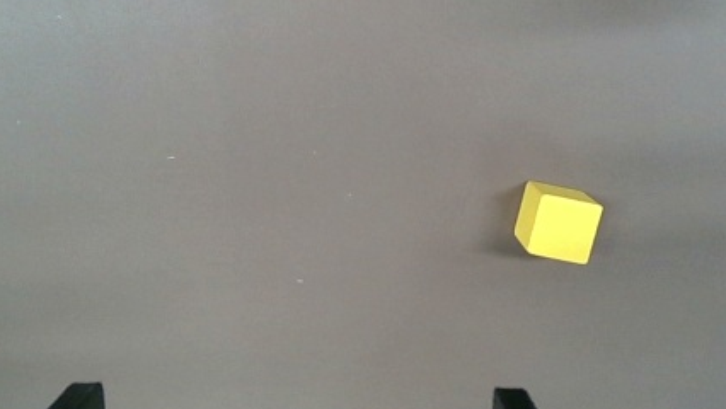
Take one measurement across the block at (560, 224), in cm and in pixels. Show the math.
Real span ≈ 6.4 cm
Edge pixels: (517, 213), (596, 233)
Span in pixels = √((596 - 517)² + (233 - 213)²) = 81 px
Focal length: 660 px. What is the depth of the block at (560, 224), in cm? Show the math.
Distance from the camera = focal length × real span / span in pixels = 660 × 6.4 / 81 = 52.1 cm
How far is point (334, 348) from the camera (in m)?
0.593
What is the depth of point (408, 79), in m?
0.541
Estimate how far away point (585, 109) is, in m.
0.544
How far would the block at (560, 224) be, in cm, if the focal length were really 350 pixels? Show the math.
Distance from the camera = focal length × real span / span in pixels = 350 × 6.4 / 81 = 27.7 cm
